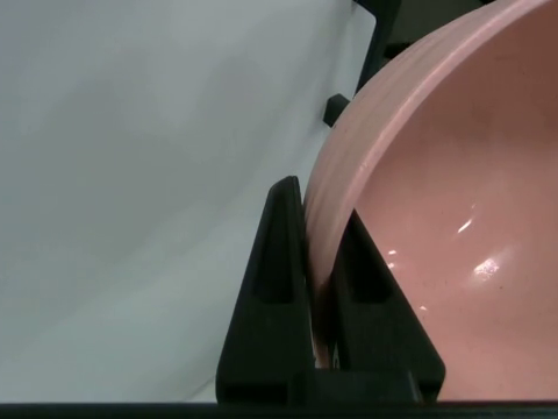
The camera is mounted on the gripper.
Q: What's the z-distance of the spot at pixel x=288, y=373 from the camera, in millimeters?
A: ~64 mm
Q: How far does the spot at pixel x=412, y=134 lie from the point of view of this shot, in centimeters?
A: ~13.3 cm
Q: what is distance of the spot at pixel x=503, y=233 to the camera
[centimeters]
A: ~15.7 cm
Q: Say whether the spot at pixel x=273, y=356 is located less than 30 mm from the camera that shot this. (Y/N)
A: N
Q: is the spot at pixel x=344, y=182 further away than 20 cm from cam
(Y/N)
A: N
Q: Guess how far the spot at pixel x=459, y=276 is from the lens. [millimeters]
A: ~160 mm
